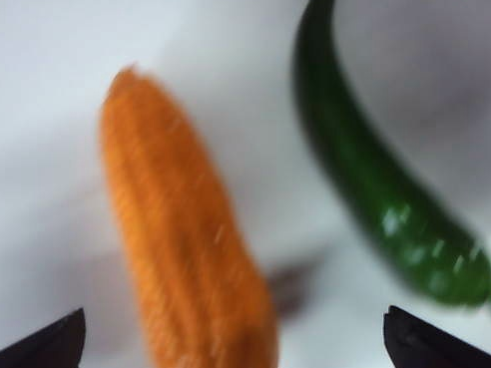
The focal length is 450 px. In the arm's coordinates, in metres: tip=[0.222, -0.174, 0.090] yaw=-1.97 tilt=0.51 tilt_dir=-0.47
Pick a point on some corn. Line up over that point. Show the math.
Corn: at (189, 290)
Where the gripper would land: (233, 321)
Gap right in the picture: about -0.014 m
Gap up in the picture: about 0.010 m
Picture right, in the arm's axes = (cos(yaw), sin(yaw)) = (cos(-1.97), sin(-1.97)) = (-0.389, -0.921)
Picture up, in the arm's axes = (-sin(yaw), cos(yaw)) = (0.921, -0.389)
Move = gap right * picture right + gap up * picture up = -0.014 * (-0.389, -0.921) + 0.010 * (0.921, -0.389) = (0.015, 0.009) m
Target = tip + move = (0.222, -0.174) + (0.015, 0.009) = (0.237, -0.165) m
Distance to move = sqrt(0.015^2 + 0.009^2) = 0.017 m
Already lined up (within 0.02 m)? 0.017 < 0.02, so yes
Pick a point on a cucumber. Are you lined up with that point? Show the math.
Cucumber: at (378, 191)
Where the gripper would land: (233, 321)
Gap right in the picture: about 0.060 m
Gap up in the picture: about 0.050 m
Picture right, in the arm's axes = (cos(yaw), sin(yaw)) = (cos(-1.97), sin(-1.97)) = (-0.389, -0.921)
Picture up, in the arm's axes = (-sin(yaw), cos(yaw)) = (0.921, -0.389)
Move = gap right * picture right + gap up * picture up = 0.060 * (-0.389, -0.921) + 0.050 * (0.921, -0.389) = (0.023, -0.075) m
Target = tip + move = (0.222, -0.174) + (0.023, -0.075) = (0.245, -0.249) m
Distance to move = sqrt(0.023^2 + (-0.075)^2) = 0.078 m
Lined up (within 0.02 m)? 0.078 >= 0.02, so no
